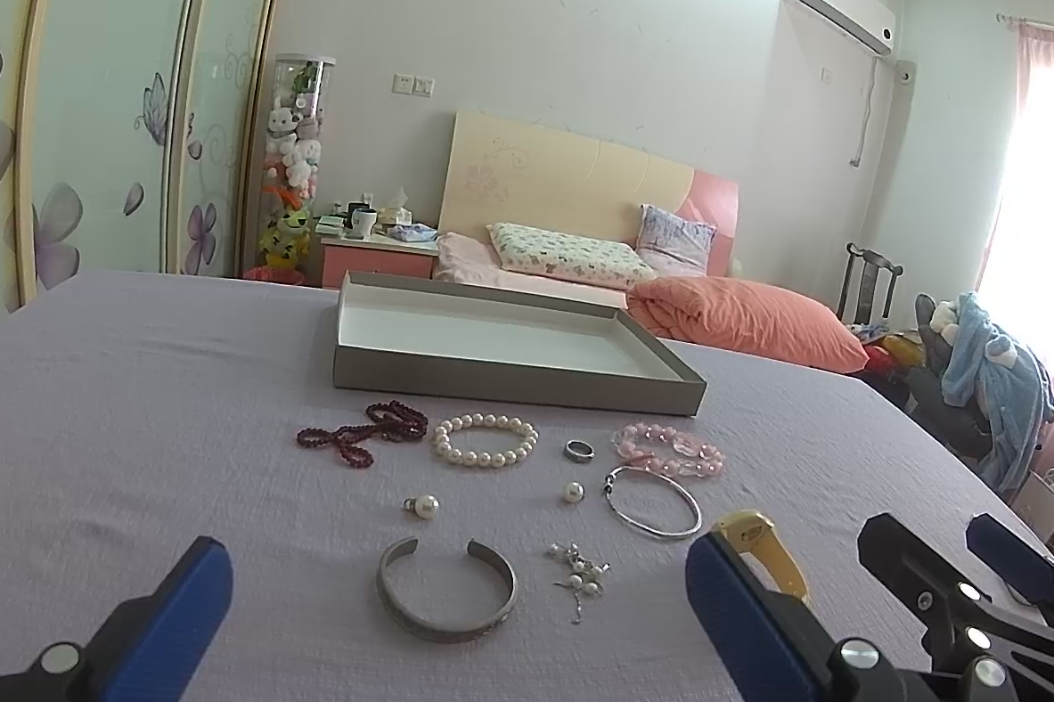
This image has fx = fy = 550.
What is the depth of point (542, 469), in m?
0.362
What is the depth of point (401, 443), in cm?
36.1
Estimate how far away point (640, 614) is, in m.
0.255
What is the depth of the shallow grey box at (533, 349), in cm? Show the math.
Physical size ≈ 34.5 cm
Edges: (337, 328), (689, 367)
Apparent size = √((689 − 337)² + (367 − 328)²) = 354 px
Depth = focal length × physical size ÷ apparent size = 550 × 34.5 ÷ 354 = 53.6 cm
